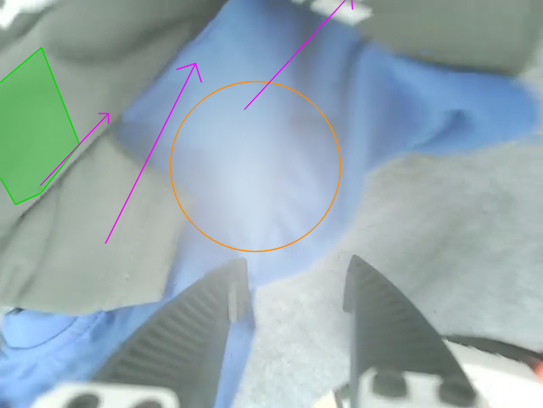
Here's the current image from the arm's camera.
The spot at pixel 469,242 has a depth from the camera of 17.7 centimetres.
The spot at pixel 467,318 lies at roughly 19.0 centimetres from the camera.
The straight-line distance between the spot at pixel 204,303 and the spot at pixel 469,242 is 13.0 centimetres.
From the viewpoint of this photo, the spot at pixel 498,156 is 16.3 centimetres away.
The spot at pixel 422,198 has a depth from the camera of 17.0 centimetres.
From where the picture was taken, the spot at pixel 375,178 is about 16.8 centimetres away.
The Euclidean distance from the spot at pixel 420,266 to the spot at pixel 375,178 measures 4.9 centimetres.
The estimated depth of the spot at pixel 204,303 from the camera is 10.9 centimetres.
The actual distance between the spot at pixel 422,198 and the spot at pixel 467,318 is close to 6.9 centimetres.
